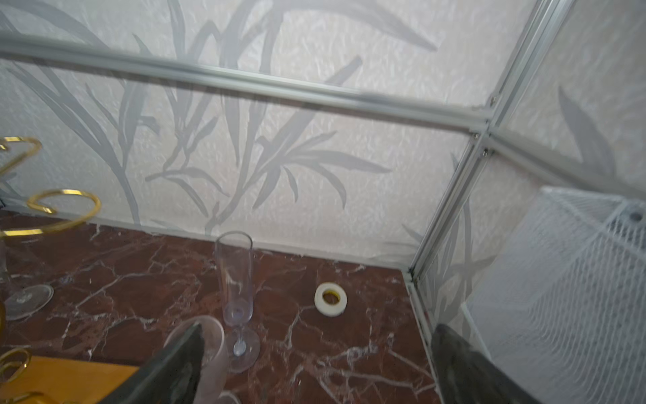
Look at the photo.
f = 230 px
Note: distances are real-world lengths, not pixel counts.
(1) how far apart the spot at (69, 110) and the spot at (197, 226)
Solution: 14.2 inches
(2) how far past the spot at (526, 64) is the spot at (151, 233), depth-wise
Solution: 8.9 inches
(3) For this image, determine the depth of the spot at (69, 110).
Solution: 19.8 inches
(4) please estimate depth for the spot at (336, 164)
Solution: 21.0 inches
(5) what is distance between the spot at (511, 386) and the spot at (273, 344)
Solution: 17.3 inches
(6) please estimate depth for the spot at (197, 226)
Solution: 25.6 inches
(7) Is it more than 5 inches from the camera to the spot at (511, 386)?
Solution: no
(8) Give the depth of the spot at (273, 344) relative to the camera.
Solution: 16.9 inches
